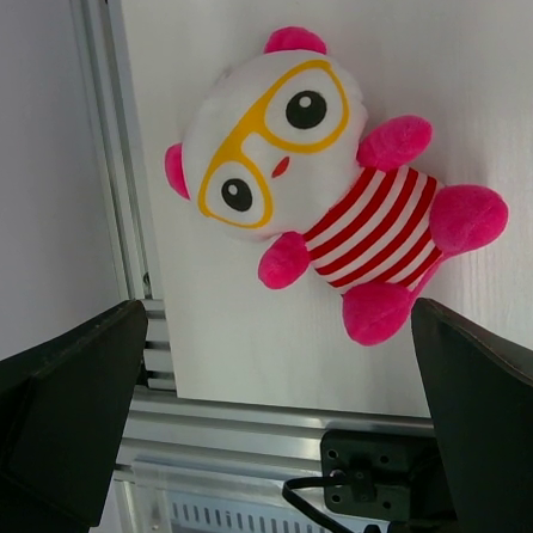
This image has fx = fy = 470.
jaw tips to the toy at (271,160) forward along the tool axis: 11.7 centimetres.
gripper lateral delta to the toy: Left: 0.3 centimetres.
